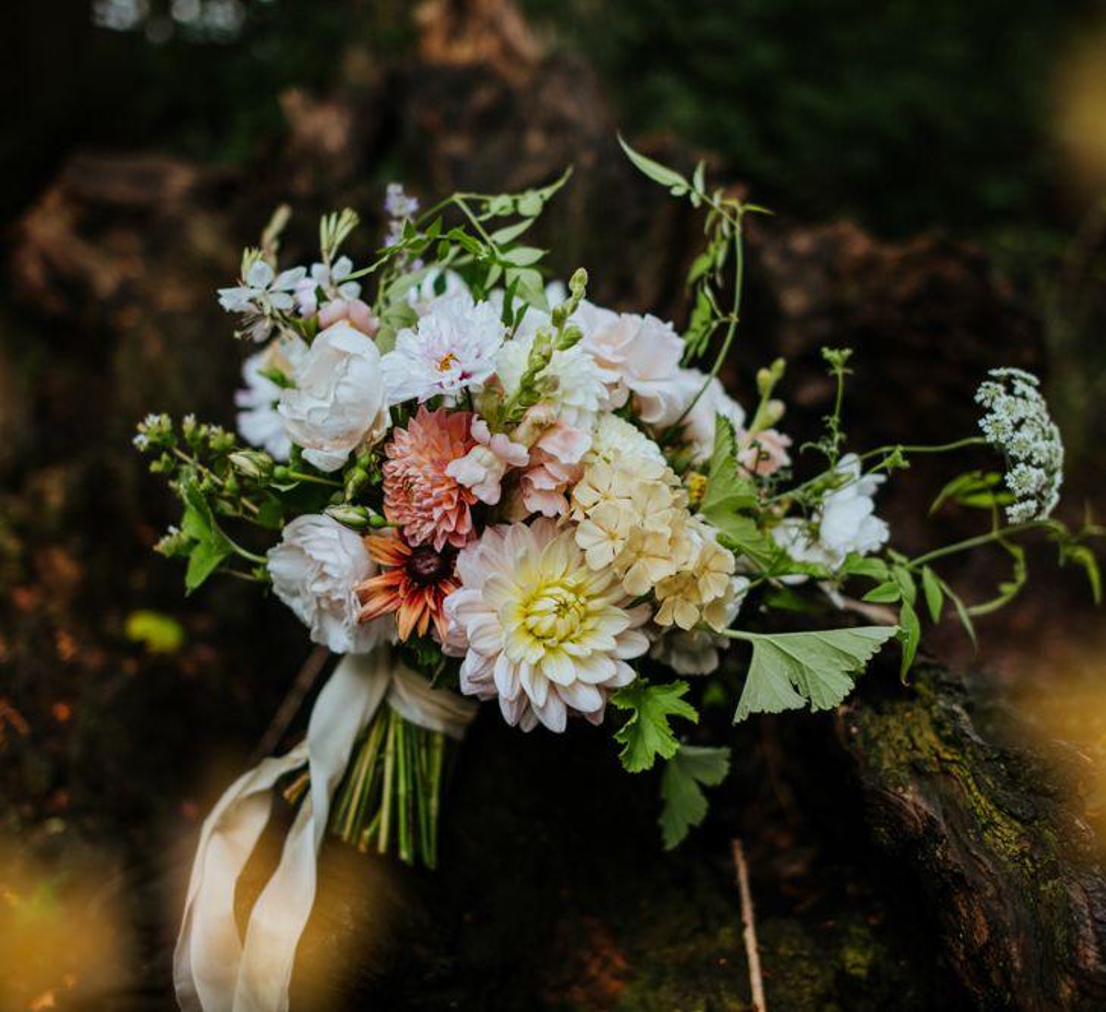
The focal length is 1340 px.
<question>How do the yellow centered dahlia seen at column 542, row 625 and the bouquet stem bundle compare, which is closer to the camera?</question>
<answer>The yellow centered dahlia is closer to the camera.</answer>
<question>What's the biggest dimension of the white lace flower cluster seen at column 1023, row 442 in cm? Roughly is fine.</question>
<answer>It measures roughly 8 centimeters.</answer>
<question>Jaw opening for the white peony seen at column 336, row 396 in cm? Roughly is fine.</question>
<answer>Approximately 7 centimeters.</answer>
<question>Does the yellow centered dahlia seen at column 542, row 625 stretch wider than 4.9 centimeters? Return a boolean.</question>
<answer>true</answer>
